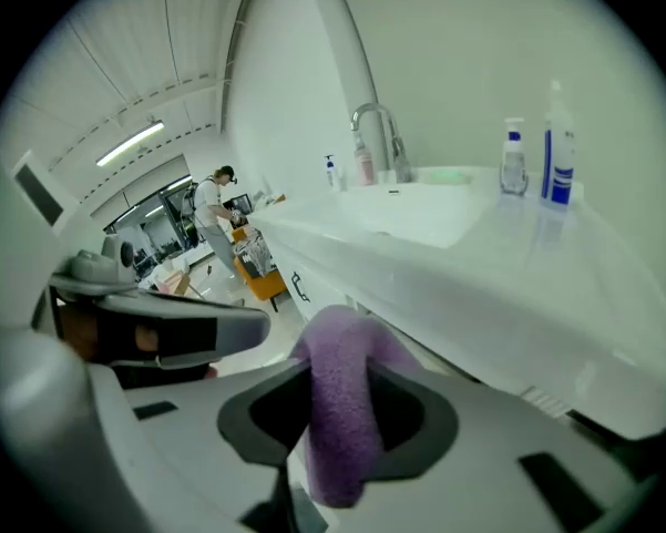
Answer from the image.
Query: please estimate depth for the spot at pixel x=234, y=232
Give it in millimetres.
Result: 2274
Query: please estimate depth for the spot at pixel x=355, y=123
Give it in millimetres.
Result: 397
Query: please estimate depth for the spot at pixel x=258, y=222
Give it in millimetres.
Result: 495
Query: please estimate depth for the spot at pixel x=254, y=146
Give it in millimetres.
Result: 1691
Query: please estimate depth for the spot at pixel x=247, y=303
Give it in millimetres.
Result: 1555
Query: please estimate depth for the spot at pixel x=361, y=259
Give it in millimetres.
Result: 136
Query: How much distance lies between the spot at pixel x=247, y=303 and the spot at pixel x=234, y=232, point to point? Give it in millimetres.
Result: 1278
